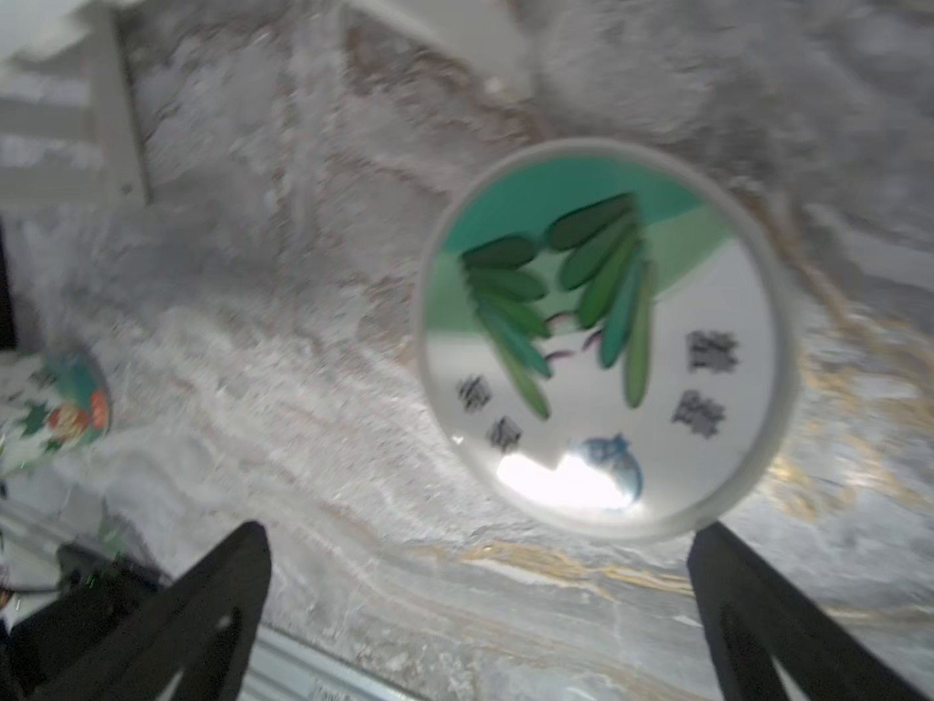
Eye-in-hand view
- From the tips of the fingers, how far forward along the approach axis is the lid at [608, 351]?
- That'd be 4.0 centimeters.
- Does the lid at [608, 351] lie on the left-hand or right-hand side of the gripper?
- Going by the photo, right.
- In this wrist-cam shot, should you move up or down to point straight at the lid at [608, 351]?
- Up, in the image.
